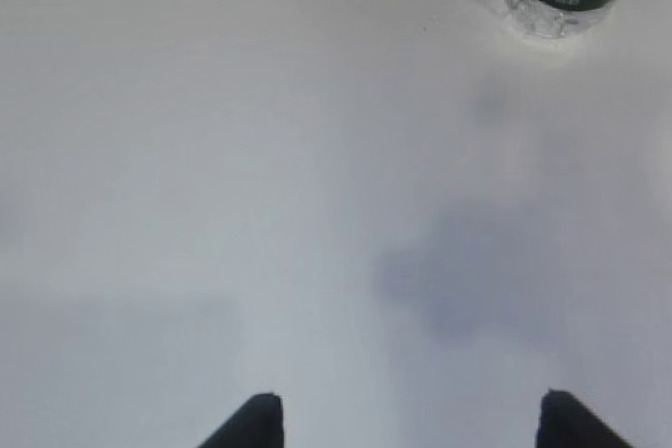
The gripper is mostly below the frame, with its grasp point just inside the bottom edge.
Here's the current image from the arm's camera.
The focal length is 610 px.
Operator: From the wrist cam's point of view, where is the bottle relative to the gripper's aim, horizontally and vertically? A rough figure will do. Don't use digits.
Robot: Seven centimetres to the right and eight centimetres up
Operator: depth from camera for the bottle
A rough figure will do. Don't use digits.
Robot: Thirty centimetres
